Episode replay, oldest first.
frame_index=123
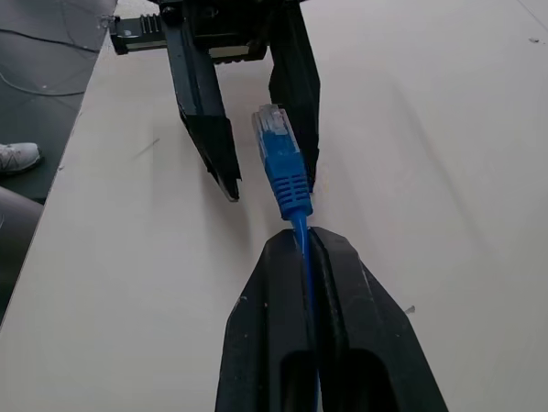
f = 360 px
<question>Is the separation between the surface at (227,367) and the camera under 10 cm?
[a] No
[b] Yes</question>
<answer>[b] Yes</answer>
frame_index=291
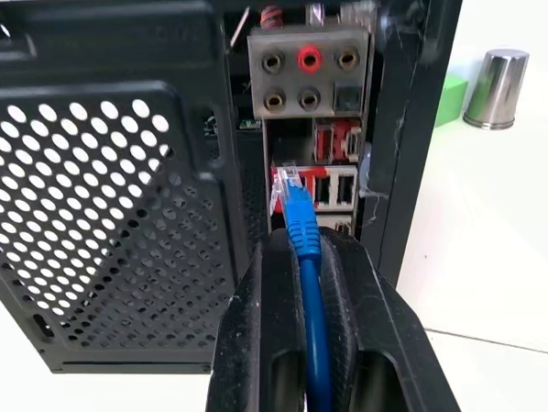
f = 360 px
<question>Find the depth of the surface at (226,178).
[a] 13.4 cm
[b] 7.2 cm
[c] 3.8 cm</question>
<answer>[a] 13.4 cm</answer>
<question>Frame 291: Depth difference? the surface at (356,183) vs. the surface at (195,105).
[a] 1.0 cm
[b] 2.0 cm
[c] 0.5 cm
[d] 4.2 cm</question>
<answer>[b] 2.0 cm</answer>
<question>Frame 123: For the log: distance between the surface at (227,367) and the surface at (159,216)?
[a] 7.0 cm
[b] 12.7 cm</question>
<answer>[b] 12.7 cm</answer>
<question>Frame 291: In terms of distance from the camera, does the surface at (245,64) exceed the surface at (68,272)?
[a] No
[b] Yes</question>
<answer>[a] No</answer>
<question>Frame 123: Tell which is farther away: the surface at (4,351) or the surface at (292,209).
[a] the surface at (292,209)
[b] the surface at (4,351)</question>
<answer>[b] the surface at (4,351)</answer>
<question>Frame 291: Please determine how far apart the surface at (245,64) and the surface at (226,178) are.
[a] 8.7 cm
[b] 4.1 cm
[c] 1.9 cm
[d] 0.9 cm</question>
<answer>[b] 4.1 cm</answer>
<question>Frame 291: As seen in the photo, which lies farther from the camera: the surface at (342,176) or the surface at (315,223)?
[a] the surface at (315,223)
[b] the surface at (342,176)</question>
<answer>[b] the surface at (342,176)</answer>
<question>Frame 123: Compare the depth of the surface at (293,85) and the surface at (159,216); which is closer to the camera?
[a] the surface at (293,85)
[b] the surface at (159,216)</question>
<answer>[a] the surface at (293,85)</answer>
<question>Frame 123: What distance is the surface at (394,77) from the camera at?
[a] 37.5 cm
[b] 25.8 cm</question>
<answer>[b] 25.8 cm</answer>
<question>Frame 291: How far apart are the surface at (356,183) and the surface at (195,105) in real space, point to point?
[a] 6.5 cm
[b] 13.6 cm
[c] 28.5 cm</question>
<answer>[a] 6.5 cm</answer>
